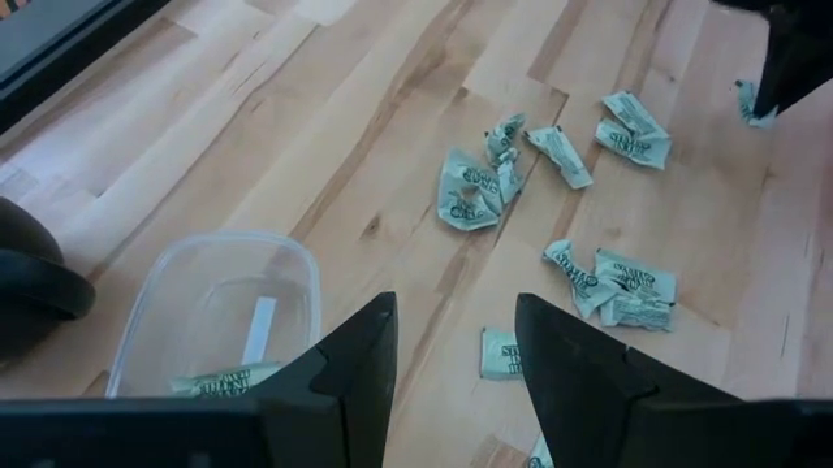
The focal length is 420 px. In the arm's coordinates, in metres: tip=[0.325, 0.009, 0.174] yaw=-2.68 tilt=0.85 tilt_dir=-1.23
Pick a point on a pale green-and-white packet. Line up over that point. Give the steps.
Pale green-and-white packet: at (548, 138)
Where the gripper would land: (400, 397)
Error right in the picture ≈ 0.115 m
Error up in the picture ≈ 0.197 m
Picture right, in the arm's axes = (cos(yaw), sin(yaw)) = (cos(-2.68), sin(-2.68)) = (-0.895, -0.445)
Picture up, in the arm's axes = (-sin(yaw), cos(yaw)) = (0.445, -0.895)
Move = error right · picture right + error up · picture up = 0.115 · (-0.895, -0.445) + 0.197 · (0.445, -0.895) = (-0.015, -0.227) m
Target = tip + move = (0.325, 0.009) + (-0.015, -0.227) = (0.310, -0.218) m
Distance to move = √((-0.015)² + (-0.227)²) = 0.227 m
Lined up before the move (within 0.02 m)? 0.227 ≥ 0.02, so no
